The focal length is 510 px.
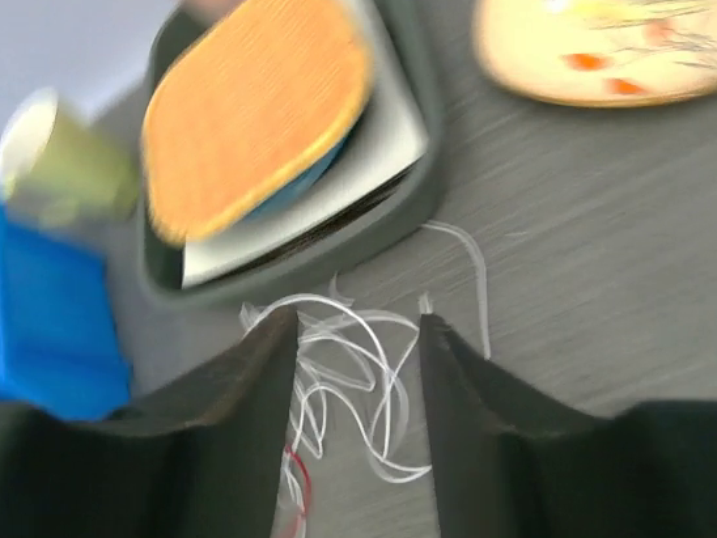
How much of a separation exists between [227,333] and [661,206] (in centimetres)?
31.4

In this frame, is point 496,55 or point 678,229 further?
point 496,55

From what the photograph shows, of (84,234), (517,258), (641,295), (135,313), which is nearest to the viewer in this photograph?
(641,295)

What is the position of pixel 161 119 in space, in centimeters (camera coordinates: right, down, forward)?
(-16.7, -12.6, 43.2)

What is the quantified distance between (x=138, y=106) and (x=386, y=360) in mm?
467

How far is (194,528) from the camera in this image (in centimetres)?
6.5

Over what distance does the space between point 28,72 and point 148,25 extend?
16.1cm

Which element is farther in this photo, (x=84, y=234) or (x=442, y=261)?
(x=84, y=234)

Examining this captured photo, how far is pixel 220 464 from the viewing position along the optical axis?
6.8 cm

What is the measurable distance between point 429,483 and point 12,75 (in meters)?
0.670

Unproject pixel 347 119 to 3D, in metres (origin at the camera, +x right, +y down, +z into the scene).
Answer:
(-0.007, -0.091, 0.310)

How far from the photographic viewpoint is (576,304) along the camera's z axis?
28.6 centimetres

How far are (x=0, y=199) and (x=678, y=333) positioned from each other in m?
0.524

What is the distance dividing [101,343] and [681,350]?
0.427m

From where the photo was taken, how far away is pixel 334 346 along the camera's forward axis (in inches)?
13.99

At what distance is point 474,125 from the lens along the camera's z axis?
362mm

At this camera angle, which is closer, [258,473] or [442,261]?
[258,473]

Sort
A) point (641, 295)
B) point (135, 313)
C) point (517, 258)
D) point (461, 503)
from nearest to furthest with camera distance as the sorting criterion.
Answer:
point (461, 503), point (641, 295), point (517, 258), point (135, 313)

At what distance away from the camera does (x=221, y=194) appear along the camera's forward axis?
36.4 cm

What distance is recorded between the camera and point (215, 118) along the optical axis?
0.412 m

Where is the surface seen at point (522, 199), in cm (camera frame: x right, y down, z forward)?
(10.5, -4.4, 32.4)

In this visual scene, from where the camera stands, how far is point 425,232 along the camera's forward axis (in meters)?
0.351

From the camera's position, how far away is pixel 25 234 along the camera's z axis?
0.448 metres
